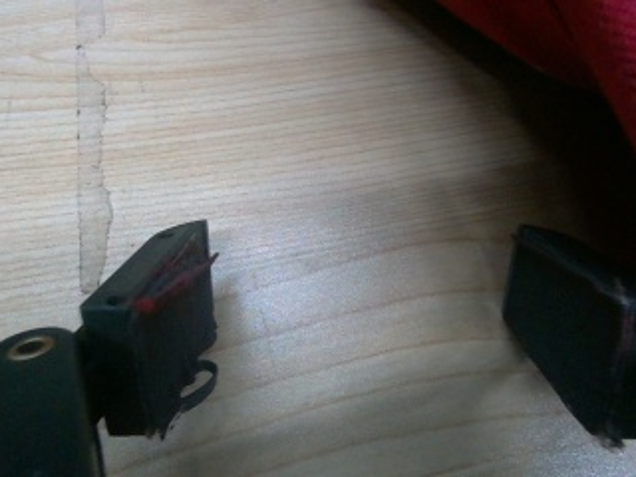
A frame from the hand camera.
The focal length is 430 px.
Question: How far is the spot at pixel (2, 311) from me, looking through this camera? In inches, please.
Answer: 4.1

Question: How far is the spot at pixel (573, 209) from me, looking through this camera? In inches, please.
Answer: 4.6

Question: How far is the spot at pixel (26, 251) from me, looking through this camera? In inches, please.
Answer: 4.4

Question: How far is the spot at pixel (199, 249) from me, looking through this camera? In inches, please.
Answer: 3.5

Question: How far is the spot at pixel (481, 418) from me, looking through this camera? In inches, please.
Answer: 3.6

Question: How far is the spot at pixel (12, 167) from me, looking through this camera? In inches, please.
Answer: 4.9

